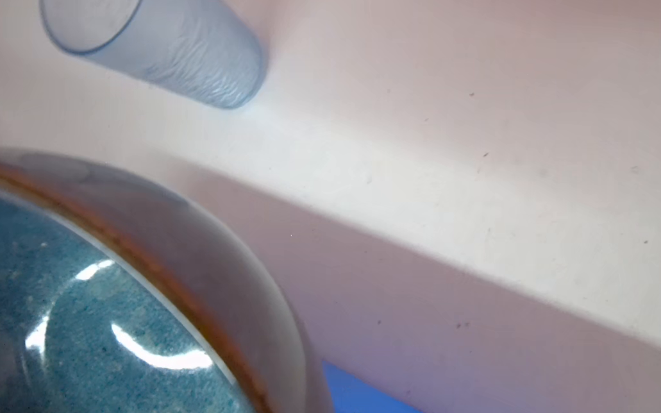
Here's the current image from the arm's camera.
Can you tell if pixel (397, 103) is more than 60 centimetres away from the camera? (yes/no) No.
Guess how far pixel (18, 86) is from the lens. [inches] 18.0 inches.
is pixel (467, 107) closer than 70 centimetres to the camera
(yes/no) Yes.
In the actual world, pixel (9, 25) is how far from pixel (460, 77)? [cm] 48.9 centimetres.
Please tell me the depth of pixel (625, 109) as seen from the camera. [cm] 26.1 centimetres.
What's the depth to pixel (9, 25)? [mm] 470 millimetres.
